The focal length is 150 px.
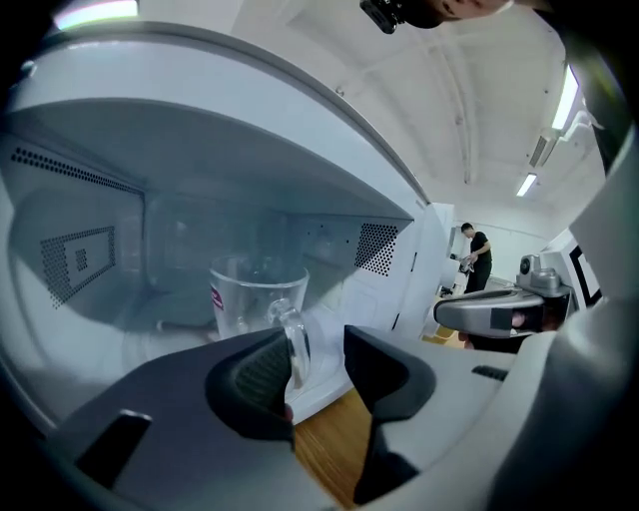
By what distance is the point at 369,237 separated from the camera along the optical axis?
0.193 metres

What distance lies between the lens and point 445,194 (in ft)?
17.016

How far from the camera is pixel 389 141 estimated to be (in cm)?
356.6

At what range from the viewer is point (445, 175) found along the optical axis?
411.2cm

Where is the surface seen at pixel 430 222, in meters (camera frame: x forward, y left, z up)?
(0.166, -0.144, 0.039)

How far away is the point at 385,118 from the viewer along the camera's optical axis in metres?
2.703

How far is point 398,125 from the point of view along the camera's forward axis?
2785mm

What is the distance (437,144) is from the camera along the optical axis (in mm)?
2872

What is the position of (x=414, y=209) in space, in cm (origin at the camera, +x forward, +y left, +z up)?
(14.6, -10.5, 4.8)

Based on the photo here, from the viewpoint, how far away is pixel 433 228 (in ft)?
0.547
